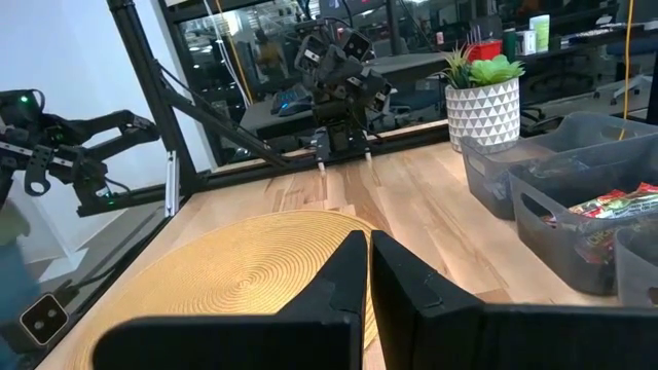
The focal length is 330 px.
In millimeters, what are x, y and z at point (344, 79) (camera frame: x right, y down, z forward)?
(18, -171, 534)

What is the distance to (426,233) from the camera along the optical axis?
1.403 ft

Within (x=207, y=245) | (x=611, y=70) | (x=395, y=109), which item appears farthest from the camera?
(x=611, y=70)

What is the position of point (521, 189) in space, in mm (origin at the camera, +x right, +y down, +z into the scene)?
(194, 3, 341)

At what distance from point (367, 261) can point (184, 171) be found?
2.483ft

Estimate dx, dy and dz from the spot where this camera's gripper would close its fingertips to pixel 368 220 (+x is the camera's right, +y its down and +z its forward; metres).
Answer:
(0.041, 0.032, 0.383)

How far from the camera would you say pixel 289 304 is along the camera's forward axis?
61mm

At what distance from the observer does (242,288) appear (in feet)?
1.296

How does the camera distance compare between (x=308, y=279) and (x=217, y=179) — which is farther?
(x=217, y=179)

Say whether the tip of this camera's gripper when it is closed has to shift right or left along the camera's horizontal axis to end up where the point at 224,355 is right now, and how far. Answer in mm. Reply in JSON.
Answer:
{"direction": "left", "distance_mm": 22}

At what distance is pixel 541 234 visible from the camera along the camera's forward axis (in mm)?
330

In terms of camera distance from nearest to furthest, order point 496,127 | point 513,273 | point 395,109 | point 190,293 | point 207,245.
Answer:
point 513,273 < point 190,293 < point 207,245 < point 496,127 < point 395,109

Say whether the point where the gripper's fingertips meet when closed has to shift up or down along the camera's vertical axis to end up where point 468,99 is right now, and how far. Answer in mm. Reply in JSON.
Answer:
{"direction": "up", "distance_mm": 177}

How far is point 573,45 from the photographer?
7.004ft

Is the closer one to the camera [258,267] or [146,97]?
[258,267]

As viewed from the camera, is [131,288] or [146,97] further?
[146,97]

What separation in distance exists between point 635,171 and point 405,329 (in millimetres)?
461

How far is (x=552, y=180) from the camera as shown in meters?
0.378

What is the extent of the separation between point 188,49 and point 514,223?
3.826m

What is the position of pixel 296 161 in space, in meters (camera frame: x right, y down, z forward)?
(-0.086, -0.057, 0.782)

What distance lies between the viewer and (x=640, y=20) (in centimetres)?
215.5

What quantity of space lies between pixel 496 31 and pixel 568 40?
0.458 m

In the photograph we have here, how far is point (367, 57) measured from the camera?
1.961 feet

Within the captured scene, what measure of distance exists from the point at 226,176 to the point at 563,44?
7.851 feet

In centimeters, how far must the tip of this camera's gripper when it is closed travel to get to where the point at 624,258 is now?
22.0

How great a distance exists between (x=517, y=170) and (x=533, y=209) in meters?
0.057

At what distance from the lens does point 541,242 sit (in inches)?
13.09
